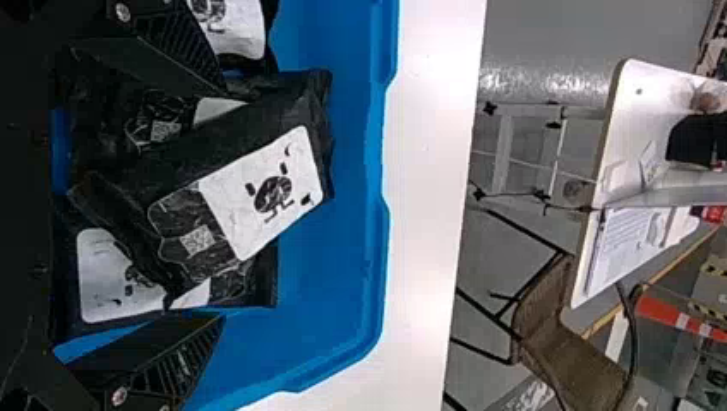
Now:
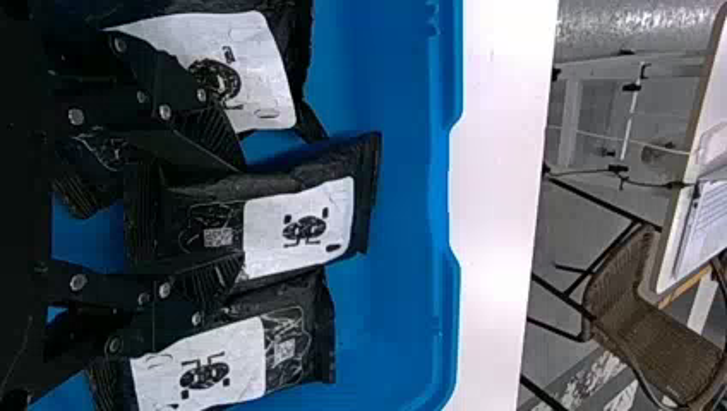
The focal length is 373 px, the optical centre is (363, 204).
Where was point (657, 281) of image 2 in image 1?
[572, 297]
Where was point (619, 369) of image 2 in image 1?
[545, 400]
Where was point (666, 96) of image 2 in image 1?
[586, 147]
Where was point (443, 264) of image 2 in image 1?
[375, 209]
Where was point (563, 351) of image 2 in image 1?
[495, 379]
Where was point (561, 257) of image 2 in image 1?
[495, 286]
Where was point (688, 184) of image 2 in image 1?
[595, 208]
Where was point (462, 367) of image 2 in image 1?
[392, 345]
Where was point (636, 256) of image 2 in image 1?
[559, 283]
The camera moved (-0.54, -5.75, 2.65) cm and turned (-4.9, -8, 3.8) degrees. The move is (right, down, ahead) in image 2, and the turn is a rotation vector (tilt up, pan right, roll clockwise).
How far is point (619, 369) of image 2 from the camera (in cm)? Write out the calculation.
Same point in image 1: (545, 400)
Lens distortion: small
With the camera's turn undone = (545, 400) rotated by (4.9, 8, -3.8) degrees = (618, 361)
Disparity in y = 361 - 369 = -8 px, too small to triangulate
Depth by eye ≈ 305.7 cm
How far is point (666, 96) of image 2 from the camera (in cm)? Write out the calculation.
Same point in image 1: (586, 147)
Lens distortion: small
With the camera's turn undone = (586, 147) rotated by (4.9, 8, -3.8) degrees = (663, 88)
Disparity in y = 88 - 96 = -8 px, too small to triangulate
Depth by eye ≈ 217.9 cm
